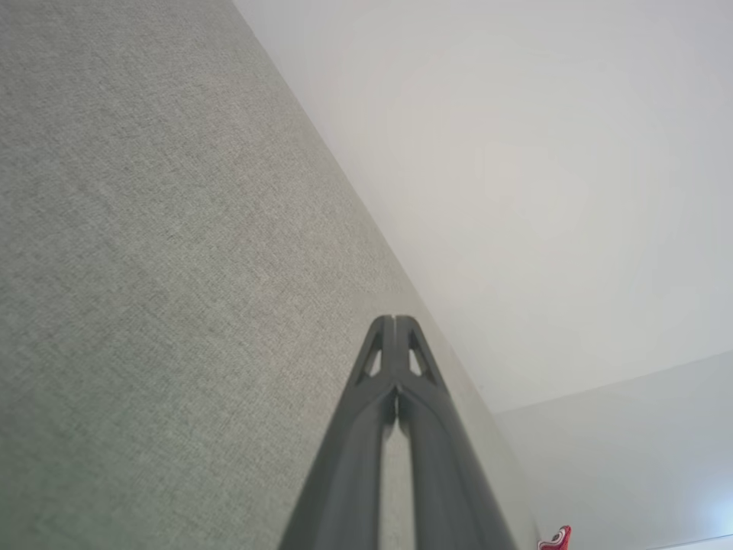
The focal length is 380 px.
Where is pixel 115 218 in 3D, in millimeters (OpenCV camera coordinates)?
(-114, -26, 178)

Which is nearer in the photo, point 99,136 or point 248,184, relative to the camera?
point 99,136

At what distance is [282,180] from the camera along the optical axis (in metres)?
0.31

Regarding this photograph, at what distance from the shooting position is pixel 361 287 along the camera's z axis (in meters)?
0.35

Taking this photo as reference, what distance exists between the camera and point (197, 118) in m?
0.25

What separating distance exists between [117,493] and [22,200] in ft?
0.39

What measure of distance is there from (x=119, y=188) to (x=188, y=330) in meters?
0.07

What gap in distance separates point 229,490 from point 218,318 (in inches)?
3.23

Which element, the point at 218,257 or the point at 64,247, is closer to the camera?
the point at 64,247

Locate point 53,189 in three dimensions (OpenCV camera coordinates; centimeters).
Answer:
(-12.9, -3.5, 15.9)

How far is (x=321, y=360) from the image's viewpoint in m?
0.26

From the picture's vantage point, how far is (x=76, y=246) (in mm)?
160

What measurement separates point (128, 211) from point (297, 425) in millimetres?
144

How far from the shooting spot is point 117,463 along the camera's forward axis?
5.87 inches

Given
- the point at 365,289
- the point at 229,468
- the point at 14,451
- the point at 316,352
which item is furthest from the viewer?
the point at 365,289

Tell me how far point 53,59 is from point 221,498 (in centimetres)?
22.0

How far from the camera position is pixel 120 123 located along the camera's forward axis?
0.651ft

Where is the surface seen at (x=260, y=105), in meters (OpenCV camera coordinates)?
(-0.094, -0.151, 0.337)

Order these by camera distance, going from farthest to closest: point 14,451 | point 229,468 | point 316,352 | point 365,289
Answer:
point 365,289 > point 316,352 > point 229,468 > point 14,451

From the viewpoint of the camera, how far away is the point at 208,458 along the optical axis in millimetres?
177

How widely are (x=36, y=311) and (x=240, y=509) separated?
12.1cm

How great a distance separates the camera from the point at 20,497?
4.91 inches

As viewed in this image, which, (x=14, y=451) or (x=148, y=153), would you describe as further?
(x=148, y=153)
